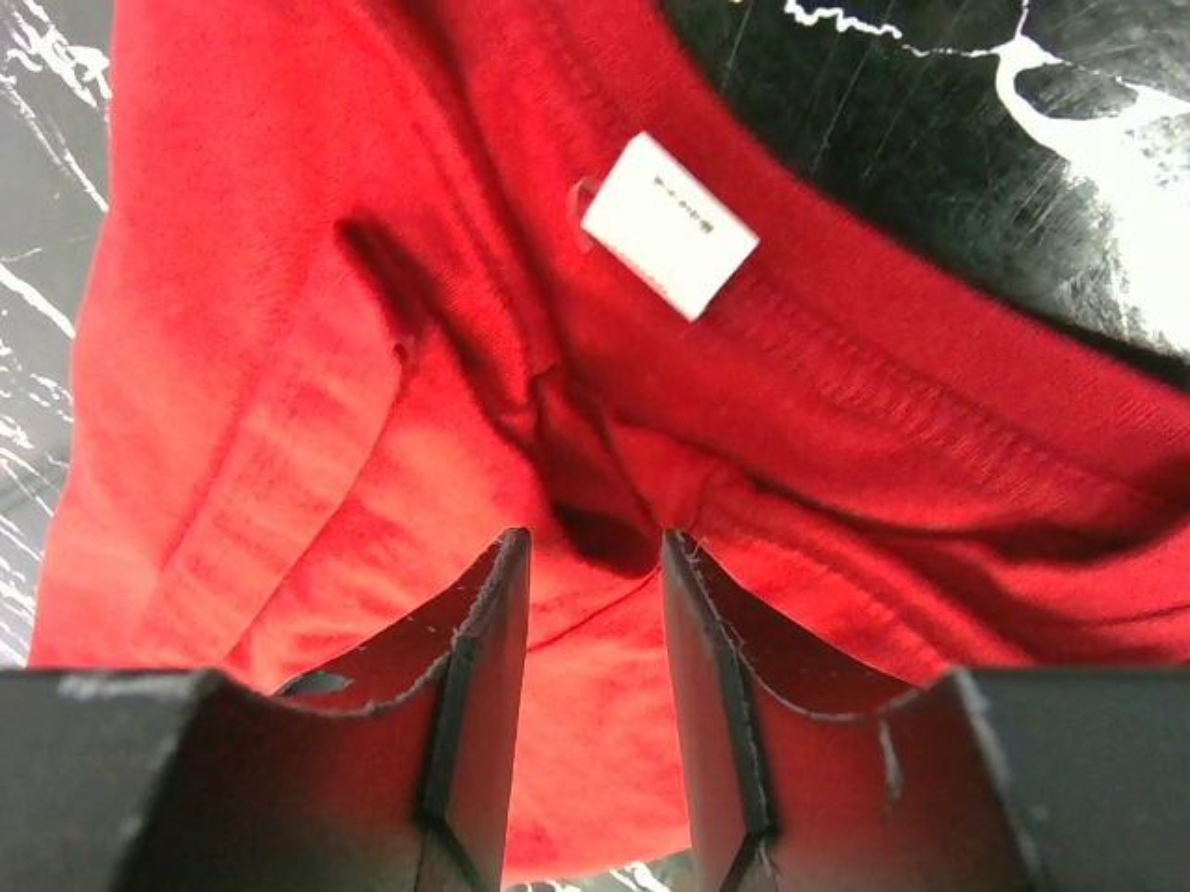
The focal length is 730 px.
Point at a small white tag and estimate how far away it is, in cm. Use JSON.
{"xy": [651, 214], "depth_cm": 11.8}
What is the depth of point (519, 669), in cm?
13.1
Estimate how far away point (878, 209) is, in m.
0.113
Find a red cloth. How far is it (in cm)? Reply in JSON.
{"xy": [361, 357], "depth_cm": 14.5}
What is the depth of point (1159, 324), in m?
0.106
